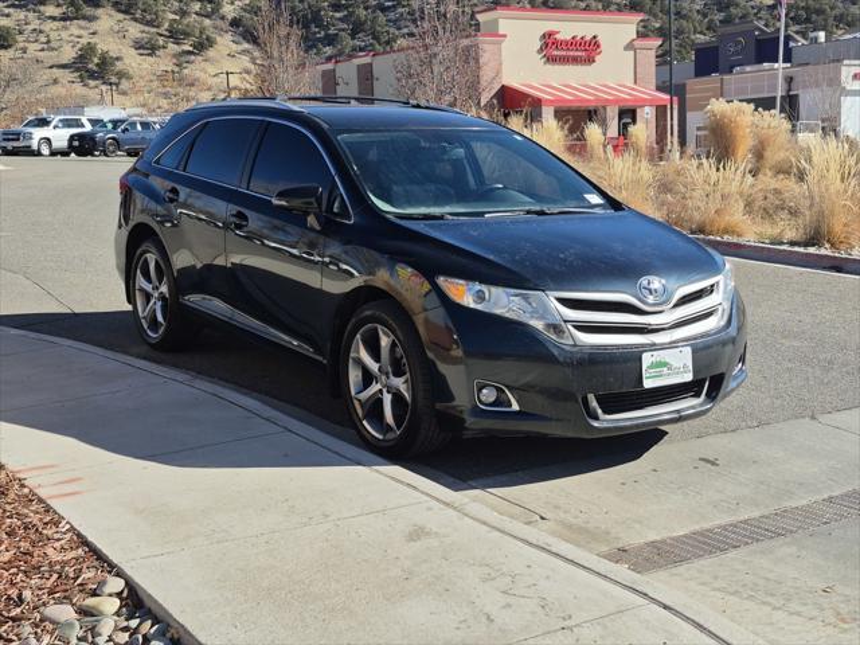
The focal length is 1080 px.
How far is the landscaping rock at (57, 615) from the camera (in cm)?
377.5
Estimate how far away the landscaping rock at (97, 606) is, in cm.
380.9
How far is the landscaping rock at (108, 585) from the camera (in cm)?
394.5
